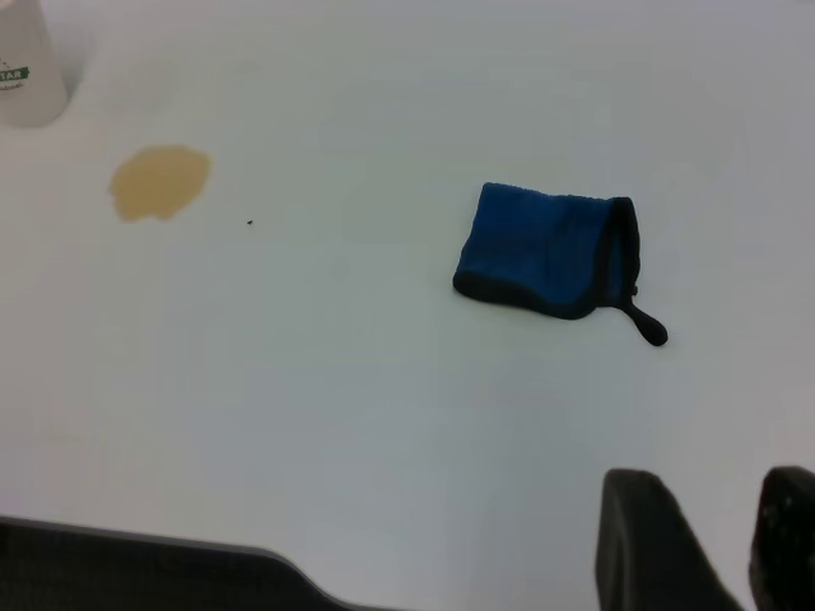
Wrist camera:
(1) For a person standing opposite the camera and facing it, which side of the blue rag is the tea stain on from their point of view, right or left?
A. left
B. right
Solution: B
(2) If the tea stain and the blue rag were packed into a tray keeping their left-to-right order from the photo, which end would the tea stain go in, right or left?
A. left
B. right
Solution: A
